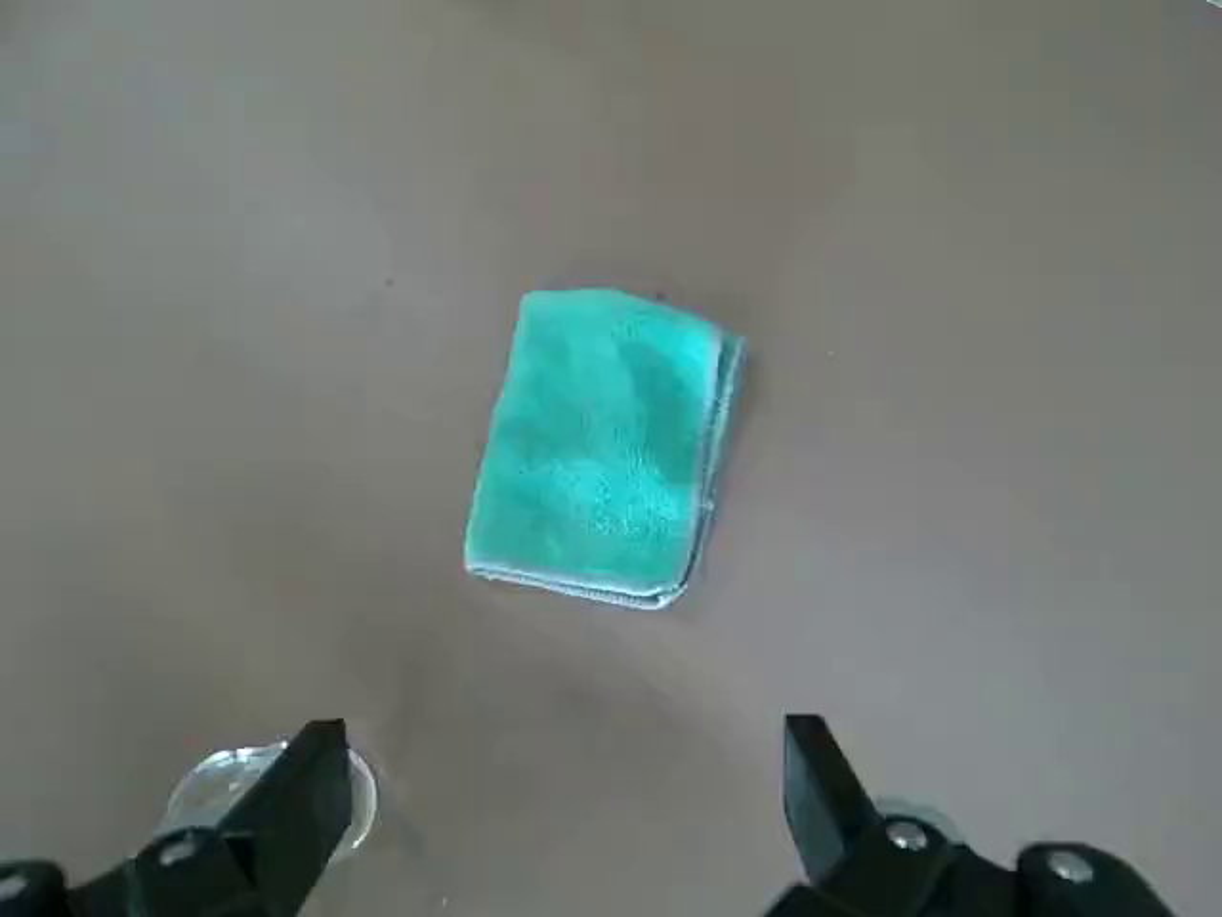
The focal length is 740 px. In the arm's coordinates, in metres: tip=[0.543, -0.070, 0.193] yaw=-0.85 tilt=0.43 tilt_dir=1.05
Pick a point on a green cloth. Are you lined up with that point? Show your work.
Green cloth: at (592, 505)
Spot straight below the gripper: (660, 699)
Gap right in the picture ~ -0.029 m
Gap up in the picture ~ 0.090 m
Picture right, in the arm's axes = (cos(yaw), sin(yaw)) = (cos(-0.85), sin(-0.85)) = (0.660, -0.751)
Picture up, in the arm's axes = (-sin(yaw), cos(yaw)) = (0.751, 0.660)
Move = gap right * picture right + gap up * picture up = -0.029 * (0.660, -0.751) + 0.090 * (0.751, 0.660) = (0.048, 0.081) m
Target = tip + move = (0.543, -0.070) + (0.048, 0.081) = (0.591, 0.011) m
Distance to move = sqrt(0.048**2 + 0.081**2) = 0.094 m
Lined up (within 0.02 m)? 0.094 >= 0.02, so no
